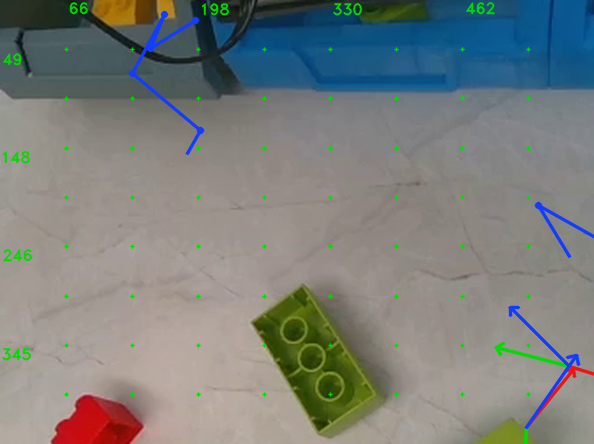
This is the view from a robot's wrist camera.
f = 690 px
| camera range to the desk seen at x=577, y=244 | 31 centimeters |
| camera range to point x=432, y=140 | 36 centimeters |
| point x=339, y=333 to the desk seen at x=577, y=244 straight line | 11 centimeters |
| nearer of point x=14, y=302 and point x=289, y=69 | Point x=289, y=69 |
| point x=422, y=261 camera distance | 33 centimeters |
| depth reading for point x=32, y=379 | 38 centimeters |
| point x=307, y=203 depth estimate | 37 centimeters |
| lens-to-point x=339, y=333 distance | 31 centimeters |
